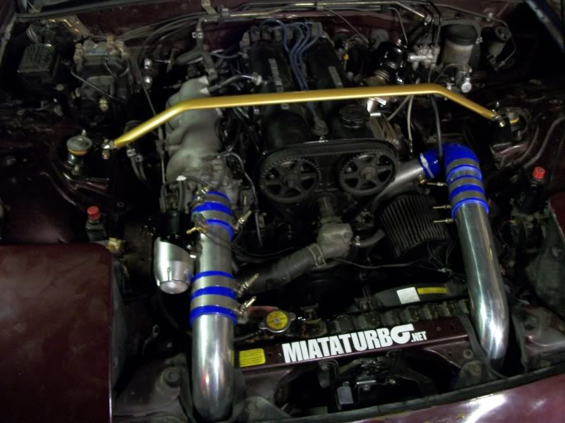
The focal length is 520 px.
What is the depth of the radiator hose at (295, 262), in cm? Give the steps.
Edge pixels: (250, 284), (352, 236)
True size ≈ 21.0 cm
Size in the image = √((352 - 250)² + (284 - 236)²) = 113 px
Depth = focal length × true size / size in the image = 520 × 21.0 / 113 = 96.6 cm
